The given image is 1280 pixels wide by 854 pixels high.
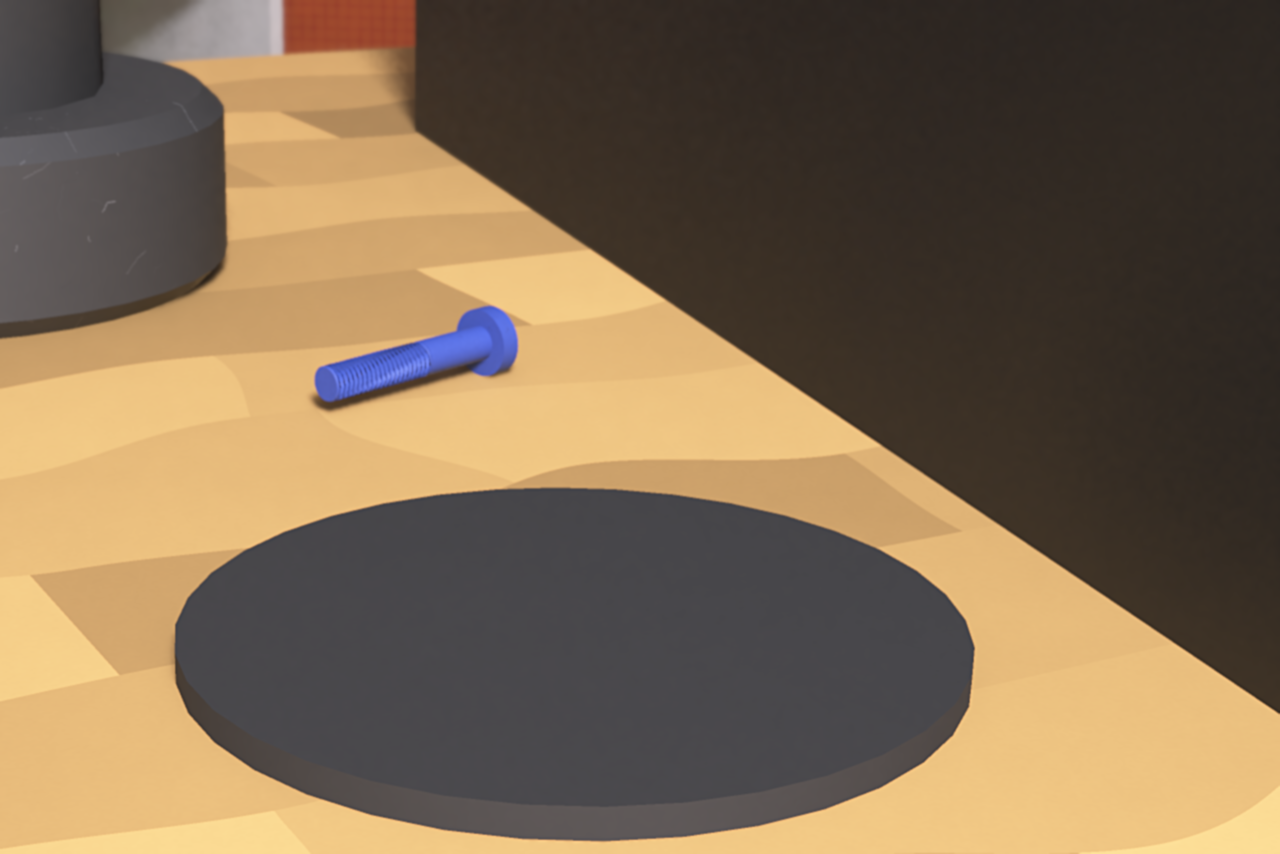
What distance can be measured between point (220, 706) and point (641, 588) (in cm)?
6.1

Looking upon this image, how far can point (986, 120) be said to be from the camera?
0.334 m

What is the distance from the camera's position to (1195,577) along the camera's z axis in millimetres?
296

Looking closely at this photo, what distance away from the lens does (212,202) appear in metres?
0.442

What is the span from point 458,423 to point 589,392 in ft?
0.089

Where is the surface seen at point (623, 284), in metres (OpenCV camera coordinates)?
(-0.003, -0.027, 0.460)

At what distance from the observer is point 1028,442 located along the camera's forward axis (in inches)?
13.02

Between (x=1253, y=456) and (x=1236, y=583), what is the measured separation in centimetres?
1.6

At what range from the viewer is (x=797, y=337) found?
0.397 m

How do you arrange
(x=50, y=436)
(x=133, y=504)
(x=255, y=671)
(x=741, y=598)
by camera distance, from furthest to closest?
(x=50, y=436) → (x=133, y=504) → (x=741, y=598) → (x=255, y=671)

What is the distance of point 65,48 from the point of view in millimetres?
428

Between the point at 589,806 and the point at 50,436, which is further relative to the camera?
the point at 50,436

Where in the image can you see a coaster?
(573, 663)

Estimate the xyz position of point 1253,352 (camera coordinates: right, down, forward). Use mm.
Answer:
(72, -9, 281)

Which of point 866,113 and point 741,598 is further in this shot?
point 866,113

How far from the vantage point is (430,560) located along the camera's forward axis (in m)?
0.310

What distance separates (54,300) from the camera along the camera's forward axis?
1.349ft

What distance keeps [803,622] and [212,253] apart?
0.189 m
